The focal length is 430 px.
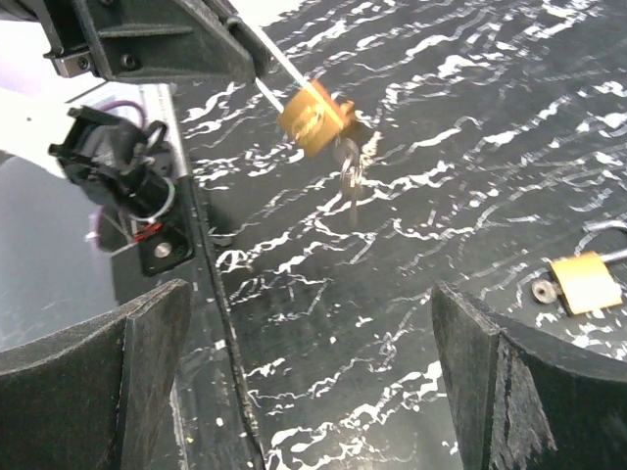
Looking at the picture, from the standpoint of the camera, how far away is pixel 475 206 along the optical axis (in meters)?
0.423

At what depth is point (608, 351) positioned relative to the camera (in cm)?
33.1

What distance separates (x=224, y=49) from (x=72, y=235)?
19.49 inches

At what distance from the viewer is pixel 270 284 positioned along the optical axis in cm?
45.9

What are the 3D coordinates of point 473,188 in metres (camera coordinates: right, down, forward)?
(0.166, -0.048, 0.432)

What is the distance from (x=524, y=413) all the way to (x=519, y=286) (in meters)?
0.334

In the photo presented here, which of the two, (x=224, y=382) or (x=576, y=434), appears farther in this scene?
(x=224, y=382)

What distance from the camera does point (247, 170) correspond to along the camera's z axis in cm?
54.1

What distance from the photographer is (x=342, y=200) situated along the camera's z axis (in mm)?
477

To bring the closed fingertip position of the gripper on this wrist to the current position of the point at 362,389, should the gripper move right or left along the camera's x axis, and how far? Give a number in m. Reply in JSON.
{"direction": "right", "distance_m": 0.046}

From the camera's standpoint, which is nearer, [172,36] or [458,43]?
[172,36]

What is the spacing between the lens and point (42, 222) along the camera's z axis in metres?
0.624

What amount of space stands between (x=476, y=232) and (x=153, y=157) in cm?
43.1

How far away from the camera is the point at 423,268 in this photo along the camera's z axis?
412mm

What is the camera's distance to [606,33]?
46.2 centimetres

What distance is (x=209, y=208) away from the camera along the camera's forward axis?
1.751ft

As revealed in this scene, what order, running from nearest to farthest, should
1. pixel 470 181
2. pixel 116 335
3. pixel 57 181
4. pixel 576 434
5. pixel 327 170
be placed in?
pixel 576 434
pixel 116 335
pixel 470 181
pixel 327 170
pixel 57 181

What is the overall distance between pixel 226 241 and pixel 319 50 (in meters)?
0.304

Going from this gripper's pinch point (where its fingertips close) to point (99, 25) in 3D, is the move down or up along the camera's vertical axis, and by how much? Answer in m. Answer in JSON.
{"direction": "up", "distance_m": 0.119}

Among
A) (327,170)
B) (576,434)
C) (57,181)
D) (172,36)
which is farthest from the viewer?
(57,181)

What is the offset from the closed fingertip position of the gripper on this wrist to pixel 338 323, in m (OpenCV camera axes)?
(0.026, 0.068, 0.266)

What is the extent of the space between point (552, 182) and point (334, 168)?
0.231 meters

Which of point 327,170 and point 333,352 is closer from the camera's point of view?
point 333,352

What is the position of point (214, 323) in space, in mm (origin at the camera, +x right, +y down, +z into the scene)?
(-107, 96, 464)

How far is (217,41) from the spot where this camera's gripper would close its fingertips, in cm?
12.5

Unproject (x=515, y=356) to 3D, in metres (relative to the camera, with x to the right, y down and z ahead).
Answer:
(0.039, 0.024, 0.081)

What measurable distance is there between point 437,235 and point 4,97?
45.4 centimetres
